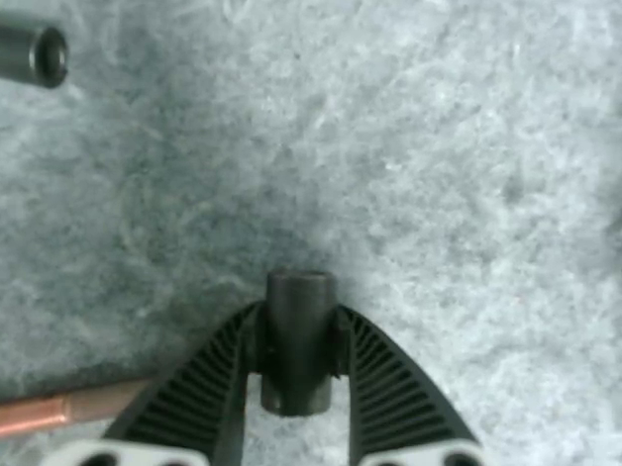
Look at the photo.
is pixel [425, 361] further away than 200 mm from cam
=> No
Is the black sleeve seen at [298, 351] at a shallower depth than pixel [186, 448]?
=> No
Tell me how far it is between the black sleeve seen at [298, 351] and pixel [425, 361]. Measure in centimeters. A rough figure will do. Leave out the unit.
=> 4
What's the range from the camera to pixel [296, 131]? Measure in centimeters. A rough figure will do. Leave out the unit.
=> 14
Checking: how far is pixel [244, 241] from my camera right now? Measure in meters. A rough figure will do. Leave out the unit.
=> 0.13
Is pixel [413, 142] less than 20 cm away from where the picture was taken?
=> Yes
